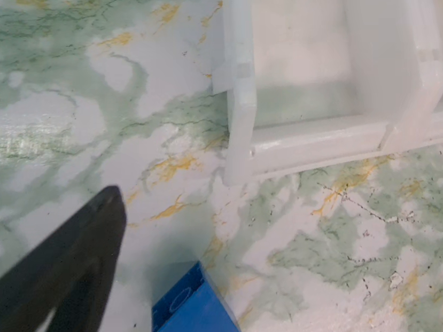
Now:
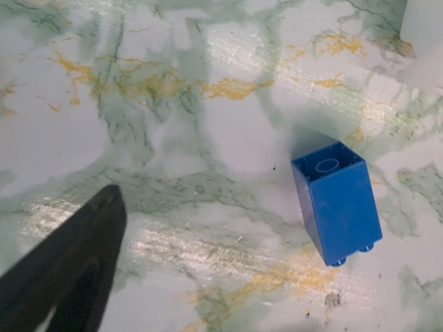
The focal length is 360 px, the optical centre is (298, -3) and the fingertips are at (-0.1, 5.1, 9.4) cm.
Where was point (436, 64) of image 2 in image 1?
[241, 160]
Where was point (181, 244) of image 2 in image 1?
out of view
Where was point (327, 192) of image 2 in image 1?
out of view
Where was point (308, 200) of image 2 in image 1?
out of view
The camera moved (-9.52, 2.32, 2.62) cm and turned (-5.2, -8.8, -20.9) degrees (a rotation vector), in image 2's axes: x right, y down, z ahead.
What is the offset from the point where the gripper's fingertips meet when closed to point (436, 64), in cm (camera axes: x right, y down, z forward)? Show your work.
Match in image 1: (241, 160)
Lens distortion: small
With the camera's turn undone = (241, 160) rotated by (5.2, 8.8, 20.9) degrees = (251, 100)
Parallax in x = 251 − 436 = -185 px
Pixels from centre = 251 − 298 = -47 px
Depth = (focal length × move right − pixels from centre × move ahead) ÷ parallax = (360 × (-9.52) − (-47) × 2.62) ÷ (-185) = (-3427.2 − (-123.14)) ÷ (-185) = -3304.06 ÷ (-185) = 17.9 cm
Right of the camera ≈ 6.8 cm
Down from the camera ≈ 3.1 cm
Offset = (right, down, depth) − fingertips = (6.8, 3.1, 17.9) − (-0.1, 5.1, 9.4) = (6.9, -2.0, 8.5) cm
Would the fingertips close on that exact spot? no
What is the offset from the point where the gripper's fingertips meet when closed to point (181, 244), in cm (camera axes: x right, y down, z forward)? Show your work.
Match in image 1: out of view, so can't triangulate
Depth by eye ≈ 18.4 cm
Right of the camera ≈ -6.0 cm
Down from the camera ≈ 11.9 cm
Offset = (right, down, depth) − fingertips = (-6.0, 11.9, 18.4) − (-0.1, 5.1, 9.4) = (-5.9, 6.8, 9.0) cm
Would the fingertips close on that exact spot? no
